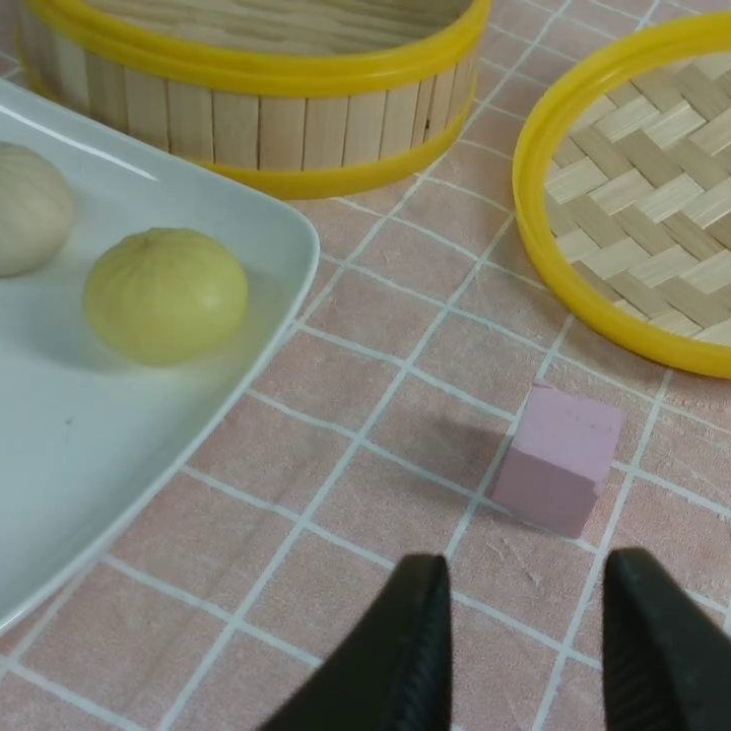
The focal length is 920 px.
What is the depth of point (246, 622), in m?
0.283
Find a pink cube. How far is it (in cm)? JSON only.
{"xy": [555, 465], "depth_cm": 30.4}
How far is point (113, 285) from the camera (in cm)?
31.2
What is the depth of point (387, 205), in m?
0.429
